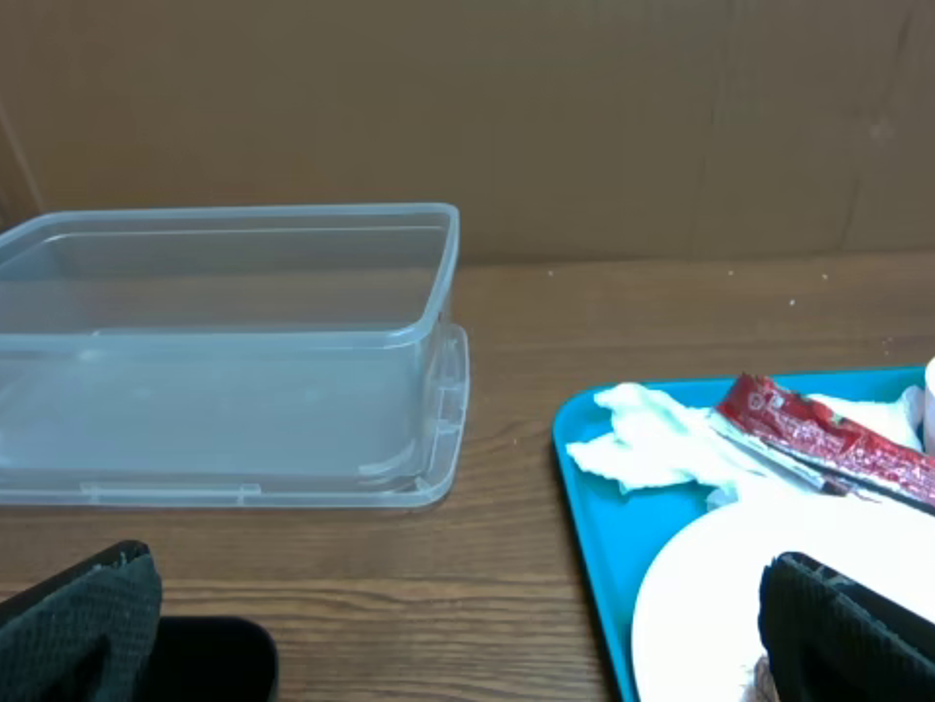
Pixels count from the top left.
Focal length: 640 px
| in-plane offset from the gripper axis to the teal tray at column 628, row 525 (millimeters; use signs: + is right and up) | +81, -143 |
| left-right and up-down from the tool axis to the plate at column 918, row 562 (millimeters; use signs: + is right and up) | +195, -127 |
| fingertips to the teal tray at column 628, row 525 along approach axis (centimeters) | 17 |
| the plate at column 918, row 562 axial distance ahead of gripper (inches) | 5 |
